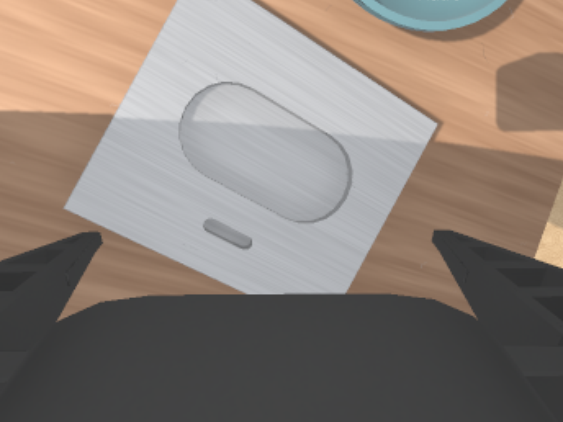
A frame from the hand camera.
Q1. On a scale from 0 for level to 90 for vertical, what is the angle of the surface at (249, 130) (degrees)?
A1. 0

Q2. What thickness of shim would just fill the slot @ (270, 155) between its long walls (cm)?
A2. 4

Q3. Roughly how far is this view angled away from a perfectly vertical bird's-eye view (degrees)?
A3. 15

